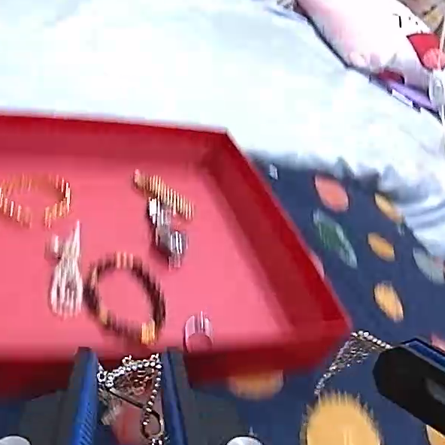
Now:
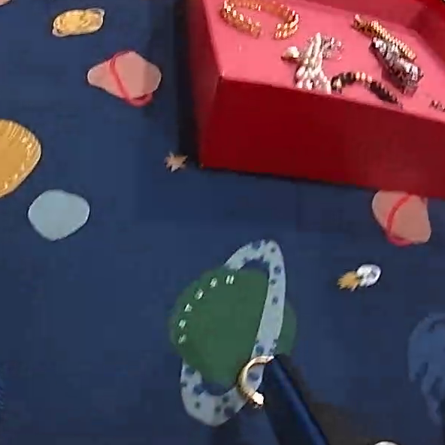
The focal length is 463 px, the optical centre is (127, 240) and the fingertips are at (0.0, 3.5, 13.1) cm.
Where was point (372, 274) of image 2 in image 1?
out of view
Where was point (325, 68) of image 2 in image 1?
[85, 257]
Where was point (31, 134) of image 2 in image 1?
out of view
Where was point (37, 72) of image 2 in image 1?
out of view
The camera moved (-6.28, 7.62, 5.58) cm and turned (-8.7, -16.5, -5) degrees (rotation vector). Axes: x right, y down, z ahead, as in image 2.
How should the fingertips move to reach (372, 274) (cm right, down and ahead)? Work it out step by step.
Match in image 1: out of view, so can't triangulate
Depth by eye ≈ 17.6 cm
Right of the camera ≈ 10.4 cm
Down from the camera ≈ 1.5 cm
Offset = (right, down, depth) − fingertips = (10.4, 1.5, 17.6) − (0.0, 3.5, 13.1) = (10.4, -2.0, 4.5) cm
Would the fingertips close on that exact spot? no
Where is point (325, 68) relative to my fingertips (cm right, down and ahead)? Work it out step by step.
Match in image 1: (85, 257)
Lens distortion: too large to triangulate
Depth by eye ≈ 27.5 cm
Right of the camera ≈ 13.3 cm
Down from the camera ≈ -11.6 cm
Offset = (right, down, depth) − fingertips = (13.3, -11.6, 27.5) − (0.0, 3.5, 13.1) = (13.3, -15.1, 14.4) cm
Would the fingertips close on that exact spot? no
